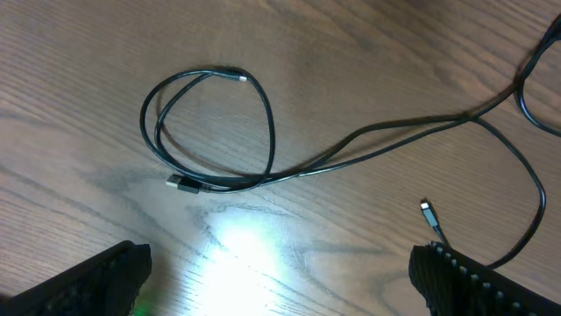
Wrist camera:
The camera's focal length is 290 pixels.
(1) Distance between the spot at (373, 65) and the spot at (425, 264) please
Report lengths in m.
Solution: 0.225
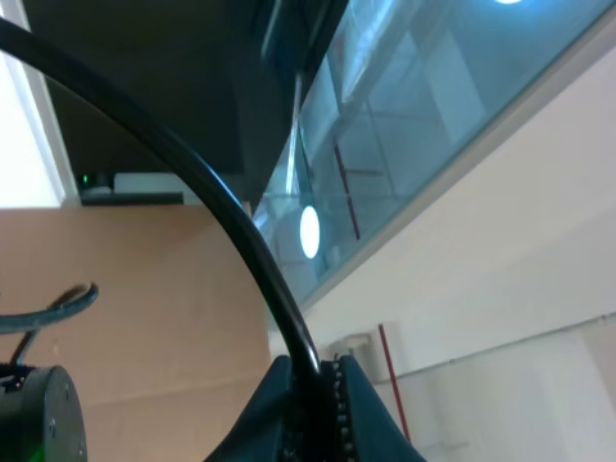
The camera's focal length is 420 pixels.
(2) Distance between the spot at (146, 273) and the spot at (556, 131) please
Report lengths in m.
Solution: 0.949
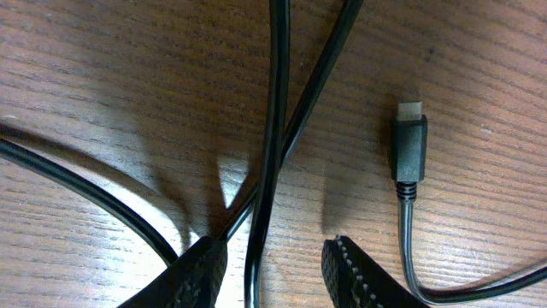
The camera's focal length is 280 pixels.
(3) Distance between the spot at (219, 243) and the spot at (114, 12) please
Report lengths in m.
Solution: 0.073
